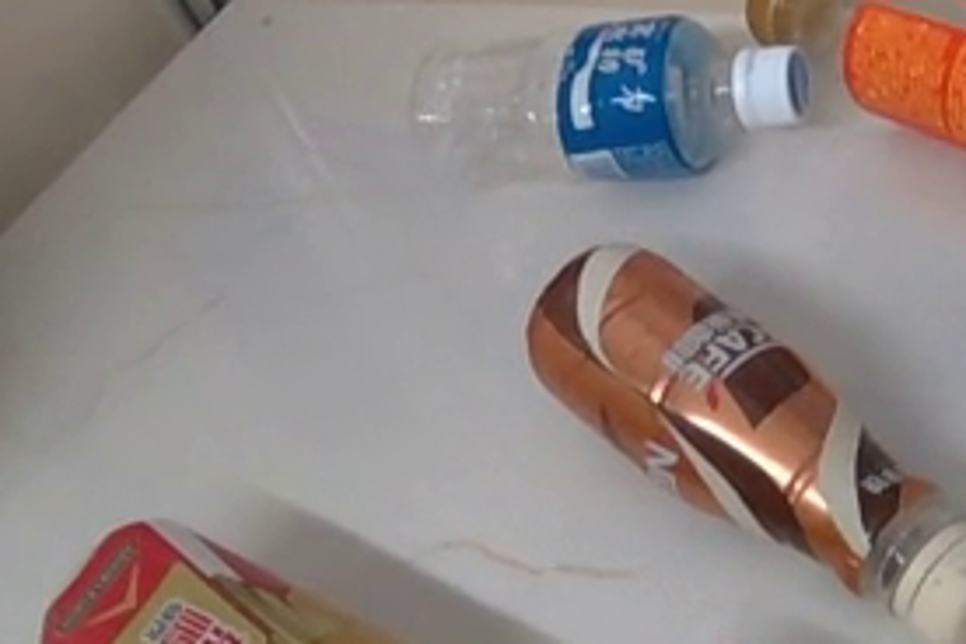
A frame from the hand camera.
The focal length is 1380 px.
(1) To put the brown-labelled bottle located at (677, 376) at the image centre by turning the camera, should the camera turn left or right?
A) right
B) left
Solution: A) right
(2) Which side, left or right, should the arm veer to avoid clipping the brown-labelled bottle located at (677, 376)?
A) right
B) left
Solution: B) left
(3) Printing this photo line by line beginning at the top, would the brown-labelled bottle located at (677, 376) start printing earlier than the blue lemon-label bottle located at (614, 99)?
A) no
B) yes
Solution: A) no
(4) If paint floods the photo upward from the bottom, does the blue lemon-label bottle located at (614, 99) stay clear of it longer than the brown-labelled bottle located at (677, 376)?
A) yes
B) no
Solution: A) yes
